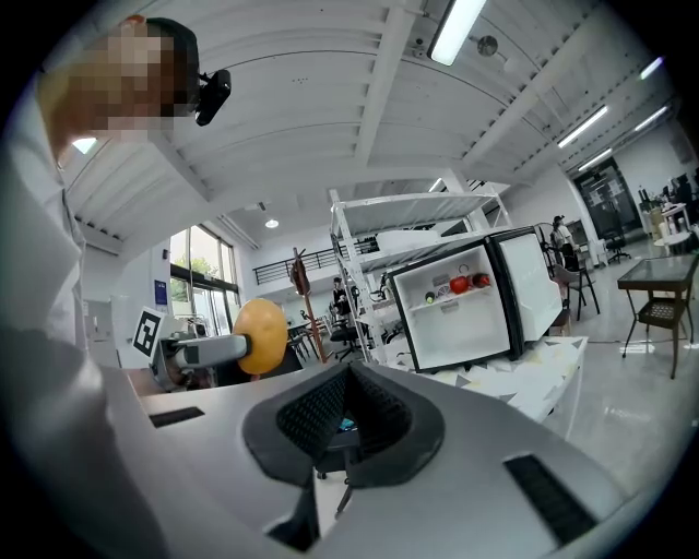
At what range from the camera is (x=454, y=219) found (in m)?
2.00

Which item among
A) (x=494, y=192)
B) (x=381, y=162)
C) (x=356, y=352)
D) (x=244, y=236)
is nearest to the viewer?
(x=494, y=192)

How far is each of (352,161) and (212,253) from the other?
5.24m

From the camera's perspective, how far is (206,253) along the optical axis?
4.13 m

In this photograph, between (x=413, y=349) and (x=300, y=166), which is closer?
(x=413, y=349)

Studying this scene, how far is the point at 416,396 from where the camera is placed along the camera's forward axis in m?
0.06

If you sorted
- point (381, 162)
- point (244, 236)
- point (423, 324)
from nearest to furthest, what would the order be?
point (423, 324), point (381, 162), point (244, 236)

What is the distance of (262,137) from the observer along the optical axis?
3.891 feet

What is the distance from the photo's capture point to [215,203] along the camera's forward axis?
5.012 ft

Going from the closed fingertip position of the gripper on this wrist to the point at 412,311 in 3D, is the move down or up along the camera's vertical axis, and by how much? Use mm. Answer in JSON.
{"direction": "down", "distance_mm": 91}

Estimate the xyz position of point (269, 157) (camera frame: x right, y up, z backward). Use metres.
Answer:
(-0.885, 1.349, -1.459)

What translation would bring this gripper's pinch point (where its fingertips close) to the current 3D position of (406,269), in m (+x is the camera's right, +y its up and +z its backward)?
(0.241, 0.100, -0.549)

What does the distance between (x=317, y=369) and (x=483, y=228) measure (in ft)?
8.70

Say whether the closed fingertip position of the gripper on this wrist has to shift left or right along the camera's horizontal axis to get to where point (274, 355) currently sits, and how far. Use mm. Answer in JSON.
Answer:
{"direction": "left", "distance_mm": 76}

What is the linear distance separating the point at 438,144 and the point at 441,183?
2683mm

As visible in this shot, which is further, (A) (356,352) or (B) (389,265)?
(A) (356,352)

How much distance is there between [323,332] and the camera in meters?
4.99

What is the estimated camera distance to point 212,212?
1.58m

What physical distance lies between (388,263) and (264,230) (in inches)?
233.14

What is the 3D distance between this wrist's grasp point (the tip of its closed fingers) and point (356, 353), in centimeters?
276.9

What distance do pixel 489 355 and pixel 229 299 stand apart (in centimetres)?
639.1

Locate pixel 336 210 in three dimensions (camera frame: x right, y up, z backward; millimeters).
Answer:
(-91, 494, -1103)

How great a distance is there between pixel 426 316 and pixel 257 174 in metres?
2.24

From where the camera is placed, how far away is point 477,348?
58.0 centimetres

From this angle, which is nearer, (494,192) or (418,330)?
(418,330)

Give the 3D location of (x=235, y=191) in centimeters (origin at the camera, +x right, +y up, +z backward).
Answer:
(-135.2, 105.0, -157.9)

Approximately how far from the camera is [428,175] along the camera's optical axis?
6.818 ft
